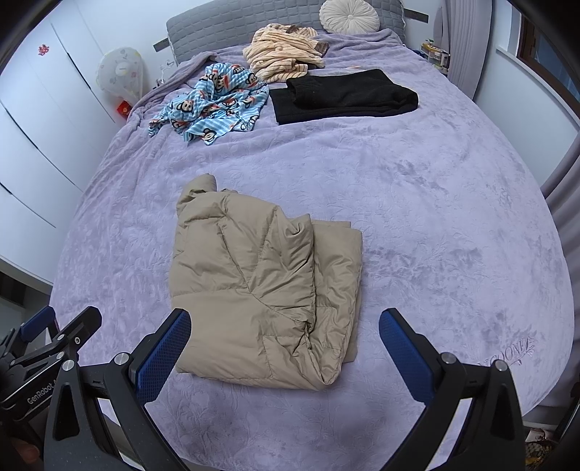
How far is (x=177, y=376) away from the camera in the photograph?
0.329m

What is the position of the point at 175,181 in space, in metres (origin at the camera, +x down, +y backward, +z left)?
(-0.189, -0.565, 0.312)

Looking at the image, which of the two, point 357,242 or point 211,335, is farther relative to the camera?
point 357,242

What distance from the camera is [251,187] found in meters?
0.504

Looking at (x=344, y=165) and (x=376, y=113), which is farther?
(x=376, y=113)

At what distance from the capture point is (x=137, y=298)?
1.395ft

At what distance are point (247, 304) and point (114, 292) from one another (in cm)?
42.3

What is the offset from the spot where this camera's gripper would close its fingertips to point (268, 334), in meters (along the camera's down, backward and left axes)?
(0.075, -0.138, 0.021)

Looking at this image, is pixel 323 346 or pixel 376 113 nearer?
pixel 323 346

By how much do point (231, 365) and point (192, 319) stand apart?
0.087 meters

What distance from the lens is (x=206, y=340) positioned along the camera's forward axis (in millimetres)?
264

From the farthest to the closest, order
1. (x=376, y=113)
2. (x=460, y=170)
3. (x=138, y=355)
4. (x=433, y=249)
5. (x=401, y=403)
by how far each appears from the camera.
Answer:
(x=376, y=113)
(x=460, y=170)
(x=433, y=249)
(x=401, y=403)
(x=138, y=355)

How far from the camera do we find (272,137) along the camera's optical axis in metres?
0.551

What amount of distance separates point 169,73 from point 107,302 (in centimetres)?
173.0

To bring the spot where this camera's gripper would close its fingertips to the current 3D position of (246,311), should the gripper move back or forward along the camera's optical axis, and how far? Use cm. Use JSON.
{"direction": "forward", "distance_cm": 14.9}

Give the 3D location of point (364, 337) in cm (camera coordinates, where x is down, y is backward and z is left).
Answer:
(14.7, -32.7, -13.2)

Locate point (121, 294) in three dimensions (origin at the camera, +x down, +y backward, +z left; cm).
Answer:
(11.8, -43.8, 40.6)

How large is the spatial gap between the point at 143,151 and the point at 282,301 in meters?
0.795

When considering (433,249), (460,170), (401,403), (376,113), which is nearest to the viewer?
(401,403)

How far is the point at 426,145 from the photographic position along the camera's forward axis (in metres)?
0.471

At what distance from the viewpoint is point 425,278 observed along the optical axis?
1.130 feet

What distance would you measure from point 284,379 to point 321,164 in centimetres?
45.2

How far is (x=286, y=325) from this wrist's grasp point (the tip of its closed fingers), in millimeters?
155

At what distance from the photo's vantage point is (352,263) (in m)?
0.299

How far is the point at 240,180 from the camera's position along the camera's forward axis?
51.9 cm

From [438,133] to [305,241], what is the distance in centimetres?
57.7

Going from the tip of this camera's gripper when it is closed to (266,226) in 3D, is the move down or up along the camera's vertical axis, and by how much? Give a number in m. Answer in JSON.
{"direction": "up", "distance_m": 0.066}
